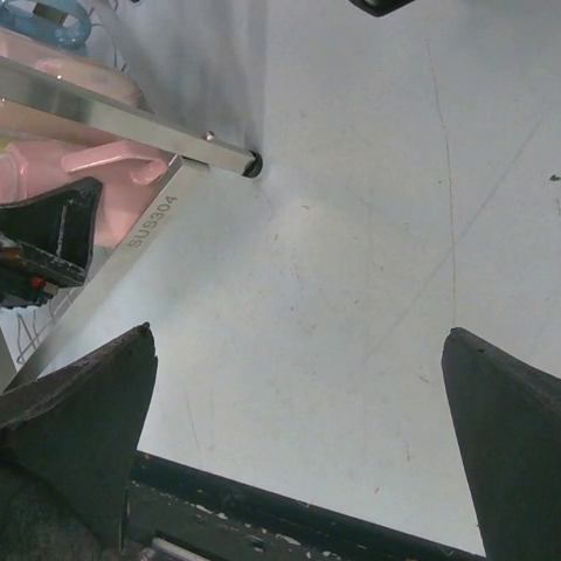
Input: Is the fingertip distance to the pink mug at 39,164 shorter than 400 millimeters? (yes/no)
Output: yes
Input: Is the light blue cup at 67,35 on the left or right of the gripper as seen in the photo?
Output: left
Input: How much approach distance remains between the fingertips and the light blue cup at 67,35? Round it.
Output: 0.37 meters
